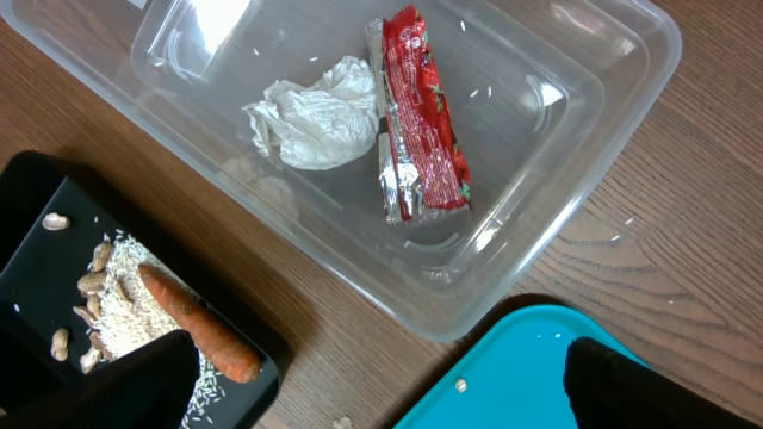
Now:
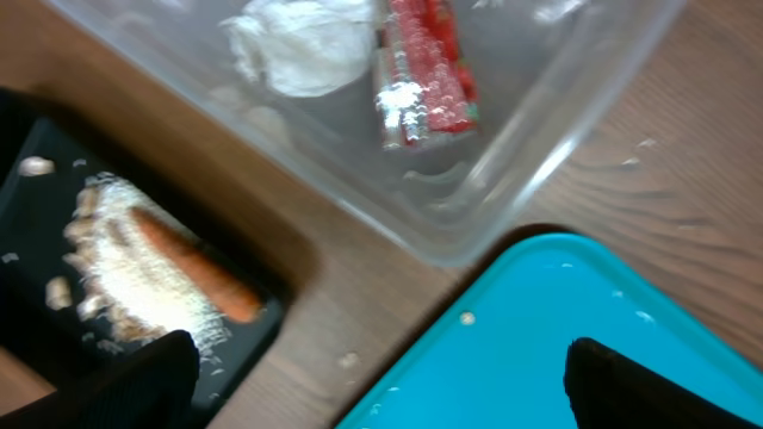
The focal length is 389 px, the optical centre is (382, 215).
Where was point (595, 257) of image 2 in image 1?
[584, 329]
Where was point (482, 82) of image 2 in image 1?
[475, 162]
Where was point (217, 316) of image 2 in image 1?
[213, 375]
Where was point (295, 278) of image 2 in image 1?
[293, 338]
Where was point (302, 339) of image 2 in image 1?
[296, 401]
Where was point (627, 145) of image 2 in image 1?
[610, 223]
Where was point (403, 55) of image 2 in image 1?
[402, 140]
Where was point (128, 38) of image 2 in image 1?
[153, 110]
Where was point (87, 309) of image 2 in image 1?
[88, 362]
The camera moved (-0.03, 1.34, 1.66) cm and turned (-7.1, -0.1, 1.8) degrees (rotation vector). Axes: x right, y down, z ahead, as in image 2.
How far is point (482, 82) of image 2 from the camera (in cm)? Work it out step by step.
Same point in image 1: (475, 162)
Lens distortion: small
With the camera's turn undone = (475, 162) rotated by (7.1, 0.1, -1.8) degrees = (476, 109)
Shift in y = 109 - 82 = 27 px
Pixels from centre = 109 - 215 = -106 px
Depth = (focal length · move down - pixels from centre · move ahead) / shift = (389 · 1.34 - (-106) · 1.66) / 27 = (521.26 - (-175.96)) / 27 = 697.22 / 27 = 25.8 cm
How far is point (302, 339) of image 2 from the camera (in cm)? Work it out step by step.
Same point in image 1: (296, 401)
Lens distortion: small
With the camera's turn undone = (296, 401) rotated by (7.1, 0.1, -1.8) degrees = (306, 347)
Shift in y = 347 - 339 = 8 px, too small to triangulate
Depth ≈ 31.4 cm
